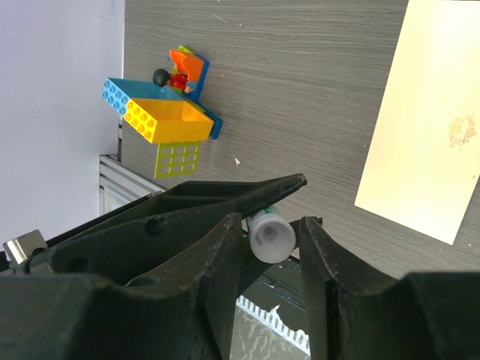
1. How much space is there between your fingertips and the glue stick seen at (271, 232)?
About 0.8 centimetres
